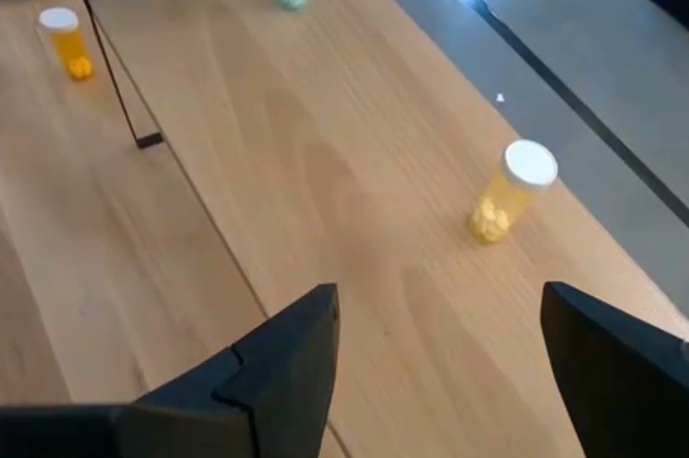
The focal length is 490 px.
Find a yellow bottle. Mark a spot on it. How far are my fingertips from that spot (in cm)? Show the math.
Where the fingertips would meet: pixel (448, 301), depth ≈ 10.9 cm
Yellow bottle: pixel (509, 188), depth ≈ 23.7 cm
Ahead = object depth - fingertip depth = 23.7 - 10.9 = 12.8 cm
Right of the fingertips ≈ 4.2 cm
Down from the fingertips ≈ -3.3 cm
Total distance = sqrt(ahead^2 + right^2 + down^2) = sqrt(12.8^2 + 4.2^2 + (-3.3)^2) = 13.9 cm
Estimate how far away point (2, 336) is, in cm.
33.3
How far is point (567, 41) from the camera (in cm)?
213.1
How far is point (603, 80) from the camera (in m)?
2.04
